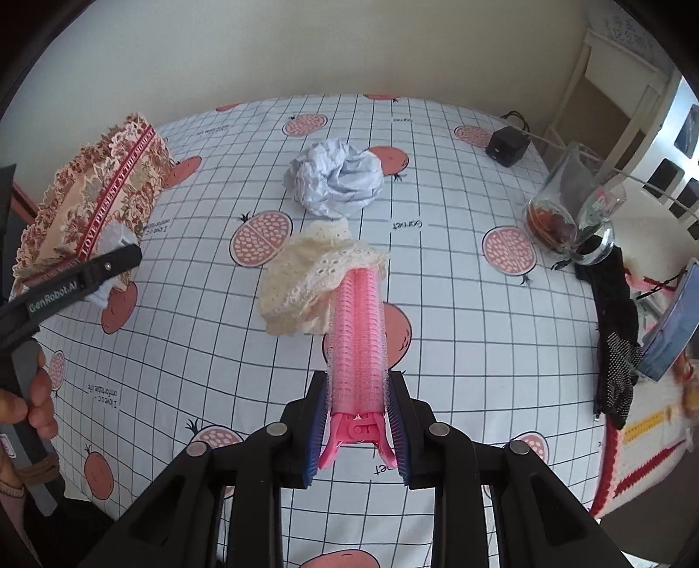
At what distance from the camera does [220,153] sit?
31.2cm

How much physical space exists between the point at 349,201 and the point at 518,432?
0.853 ft

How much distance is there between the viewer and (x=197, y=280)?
0.238 m

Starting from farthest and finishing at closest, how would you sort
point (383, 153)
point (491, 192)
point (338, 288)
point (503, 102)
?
point (503, 102), point (383, 153), point (491, 192), point (338, 288)

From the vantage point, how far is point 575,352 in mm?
204

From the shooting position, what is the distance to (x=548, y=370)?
200 mm

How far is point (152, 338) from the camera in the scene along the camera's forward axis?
21.6 cm

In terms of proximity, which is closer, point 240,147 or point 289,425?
point 289,425

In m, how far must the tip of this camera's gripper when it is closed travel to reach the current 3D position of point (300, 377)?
0.089

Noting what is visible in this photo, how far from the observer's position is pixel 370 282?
5.08 inches

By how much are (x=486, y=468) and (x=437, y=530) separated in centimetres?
2.8

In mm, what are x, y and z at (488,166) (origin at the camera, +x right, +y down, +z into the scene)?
(183, -191, 293)

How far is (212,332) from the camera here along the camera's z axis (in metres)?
0.219

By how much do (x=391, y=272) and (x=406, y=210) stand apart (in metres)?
0.077

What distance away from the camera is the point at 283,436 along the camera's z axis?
0.238 feet

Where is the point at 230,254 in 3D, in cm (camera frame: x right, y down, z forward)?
(-12.4, -5.4, 24.7)

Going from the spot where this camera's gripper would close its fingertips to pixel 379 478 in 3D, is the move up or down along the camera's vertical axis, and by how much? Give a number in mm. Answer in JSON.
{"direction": "down", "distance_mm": 94}

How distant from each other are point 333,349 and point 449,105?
479 mm

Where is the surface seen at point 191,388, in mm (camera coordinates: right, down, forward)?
(-144, 72, 200)

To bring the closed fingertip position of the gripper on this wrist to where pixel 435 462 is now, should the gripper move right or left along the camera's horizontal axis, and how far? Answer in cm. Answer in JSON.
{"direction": "right", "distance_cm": 2.3}

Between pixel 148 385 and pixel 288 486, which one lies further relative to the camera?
pixel 148 385

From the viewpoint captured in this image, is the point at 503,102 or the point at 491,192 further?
the point at 503,102

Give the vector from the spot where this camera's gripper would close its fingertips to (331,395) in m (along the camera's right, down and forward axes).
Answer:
(-0.010, 0.000, -0.022)

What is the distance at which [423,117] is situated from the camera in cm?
33.5

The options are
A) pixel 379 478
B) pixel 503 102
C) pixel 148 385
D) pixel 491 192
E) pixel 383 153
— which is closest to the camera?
pixel 379 478

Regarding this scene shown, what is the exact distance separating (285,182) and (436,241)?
0.167 meters

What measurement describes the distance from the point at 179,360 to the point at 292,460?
202mm
